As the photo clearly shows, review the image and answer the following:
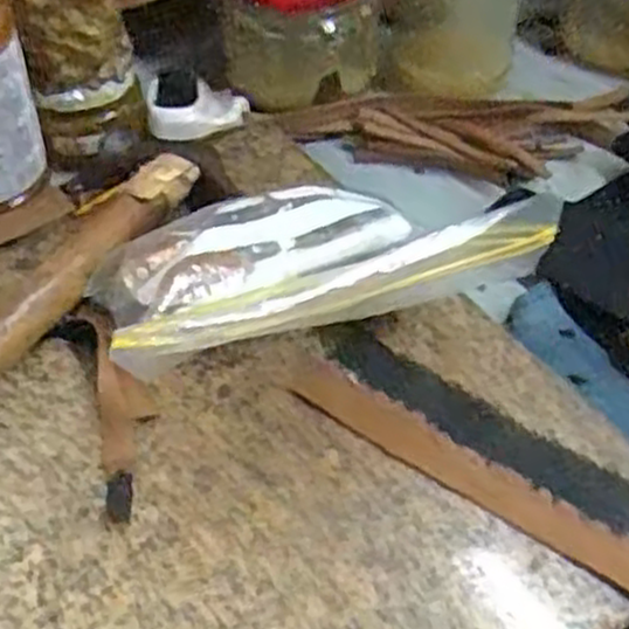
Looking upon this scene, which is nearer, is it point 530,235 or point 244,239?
point 530,235

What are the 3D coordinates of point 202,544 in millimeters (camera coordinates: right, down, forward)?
(-42, 86, 351)

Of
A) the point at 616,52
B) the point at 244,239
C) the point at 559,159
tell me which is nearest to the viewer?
the point at 244,239

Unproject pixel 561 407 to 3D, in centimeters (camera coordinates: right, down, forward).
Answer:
(10.2, 3.8, 39.0)

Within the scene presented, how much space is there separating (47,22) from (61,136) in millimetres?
71

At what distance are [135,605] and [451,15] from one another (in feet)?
1.278

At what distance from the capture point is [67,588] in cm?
33.8

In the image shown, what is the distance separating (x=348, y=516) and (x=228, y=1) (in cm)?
32.3

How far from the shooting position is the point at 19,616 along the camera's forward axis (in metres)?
0.331

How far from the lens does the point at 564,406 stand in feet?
1.277

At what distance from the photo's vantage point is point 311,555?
1.138ft

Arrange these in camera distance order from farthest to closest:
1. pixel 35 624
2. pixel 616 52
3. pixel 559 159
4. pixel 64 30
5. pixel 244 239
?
1. pixel 616 52
2. pixel 559 159
3. pixel 64 30
4. pixel 244 239
5. pixel 35 624

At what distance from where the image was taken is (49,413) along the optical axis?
39.1 cm

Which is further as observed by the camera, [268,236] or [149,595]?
[268,236]

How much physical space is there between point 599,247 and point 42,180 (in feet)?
0.975

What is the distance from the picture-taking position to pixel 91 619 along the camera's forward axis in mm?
331

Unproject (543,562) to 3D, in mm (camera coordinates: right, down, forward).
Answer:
(82, 89, 344)

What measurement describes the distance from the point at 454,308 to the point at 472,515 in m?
0.104

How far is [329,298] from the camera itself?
1.075ft

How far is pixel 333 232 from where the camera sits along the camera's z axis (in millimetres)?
399

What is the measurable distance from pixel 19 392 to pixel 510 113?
0.321 metres

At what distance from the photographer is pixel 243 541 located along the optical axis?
35.1cm

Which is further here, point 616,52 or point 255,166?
point 616,52
